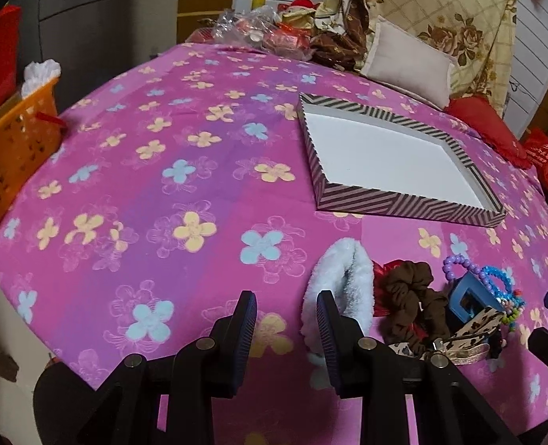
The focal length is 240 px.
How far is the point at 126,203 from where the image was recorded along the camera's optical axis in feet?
0.73

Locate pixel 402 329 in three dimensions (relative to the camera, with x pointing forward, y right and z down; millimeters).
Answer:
(149, 95, 78)

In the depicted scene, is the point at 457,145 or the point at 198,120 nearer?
the point at 198,120

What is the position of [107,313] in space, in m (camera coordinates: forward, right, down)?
(0.152, -0.135, 0.070)

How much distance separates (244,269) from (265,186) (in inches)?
3.94

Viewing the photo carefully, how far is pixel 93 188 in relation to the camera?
0.758 feet

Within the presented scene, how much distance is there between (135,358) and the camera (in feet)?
0.21

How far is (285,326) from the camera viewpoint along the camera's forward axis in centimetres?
16.9

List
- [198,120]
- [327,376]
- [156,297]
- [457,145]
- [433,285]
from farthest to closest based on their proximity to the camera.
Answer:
[457,145] > [198,120] > [433,285] > [156,297] > [327,376]

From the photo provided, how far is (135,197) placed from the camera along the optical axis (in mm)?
229

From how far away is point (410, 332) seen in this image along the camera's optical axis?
149mm

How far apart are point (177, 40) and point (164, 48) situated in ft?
0.54

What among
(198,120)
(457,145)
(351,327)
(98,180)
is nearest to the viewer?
(351,327)

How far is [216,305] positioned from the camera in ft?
0.57

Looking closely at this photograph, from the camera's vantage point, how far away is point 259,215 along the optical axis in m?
0.23

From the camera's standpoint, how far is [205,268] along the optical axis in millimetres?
191

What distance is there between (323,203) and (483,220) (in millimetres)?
260

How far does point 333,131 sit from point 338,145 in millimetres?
42

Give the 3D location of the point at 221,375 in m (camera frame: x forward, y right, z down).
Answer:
(0.066, -0.018, 0.049)

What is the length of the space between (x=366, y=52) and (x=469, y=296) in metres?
1.00

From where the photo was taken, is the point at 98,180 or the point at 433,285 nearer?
the point at 433,285

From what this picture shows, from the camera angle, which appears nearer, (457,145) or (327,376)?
(327,376)

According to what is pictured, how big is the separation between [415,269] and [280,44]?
901mm
